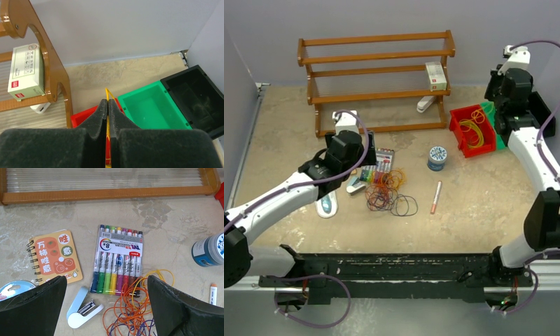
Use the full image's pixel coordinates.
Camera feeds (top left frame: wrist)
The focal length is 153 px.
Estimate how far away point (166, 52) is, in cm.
53.2
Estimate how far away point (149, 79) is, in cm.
48.5
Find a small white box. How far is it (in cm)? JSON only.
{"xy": [26, 71], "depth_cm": 27.9}
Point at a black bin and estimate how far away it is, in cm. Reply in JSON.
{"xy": [200, 98], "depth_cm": 43.8}
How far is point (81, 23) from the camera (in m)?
0.385
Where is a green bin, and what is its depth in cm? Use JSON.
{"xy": [148, 105], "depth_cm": 43.9}
